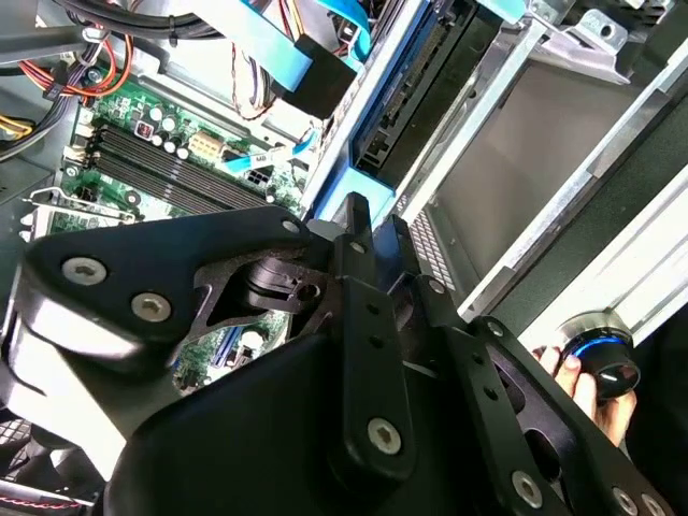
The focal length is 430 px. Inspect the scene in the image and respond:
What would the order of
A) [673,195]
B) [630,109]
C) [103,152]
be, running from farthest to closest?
1. [673,195]
2. [103,152]
3. [630,109]

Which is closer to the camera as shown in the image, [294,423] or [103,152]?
[294,423]

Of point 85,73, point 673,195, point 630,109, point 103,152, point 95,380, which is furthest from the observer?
point 673,195

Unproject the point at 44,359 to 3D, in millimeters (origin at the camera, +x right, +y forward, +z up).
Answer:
(-47, 66, -16)

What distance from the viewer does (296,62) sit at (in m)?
0.089

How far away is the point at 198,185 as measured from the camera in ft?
1.007

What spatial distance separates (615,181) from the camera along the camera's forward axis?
0.144 metres

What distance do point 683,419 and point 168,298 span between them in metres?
0.707

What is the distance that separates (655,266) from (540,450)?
35.2 cm

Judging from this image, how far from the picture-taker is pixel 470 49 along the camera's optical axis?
0.142 m

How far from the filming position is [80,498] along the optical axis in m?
0.285

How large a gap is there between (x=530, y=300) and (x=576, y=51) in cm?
9.6

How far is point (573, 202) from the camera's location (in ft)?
0.504

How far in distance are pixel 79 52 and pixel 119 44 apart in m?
0.025

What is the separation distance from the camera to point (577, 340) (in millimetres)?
385

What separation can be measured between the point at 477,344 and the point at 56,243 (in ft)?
0.287

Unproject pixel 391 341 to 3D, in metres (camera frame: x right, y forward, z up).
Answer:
(0.010, 0.085, -0.017)

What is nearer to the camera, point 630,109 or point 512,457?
point 512,457

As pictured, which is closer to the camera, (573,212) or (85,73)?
(573,212)

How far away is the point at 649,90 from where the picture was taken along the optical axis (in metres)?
0.135

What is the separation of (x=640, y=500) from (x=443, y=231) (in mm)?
208

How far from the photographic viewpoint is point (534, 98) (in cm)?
24.2

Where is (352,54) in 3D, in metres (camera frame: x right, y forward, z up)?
(0.005, 0.205, 0.097)
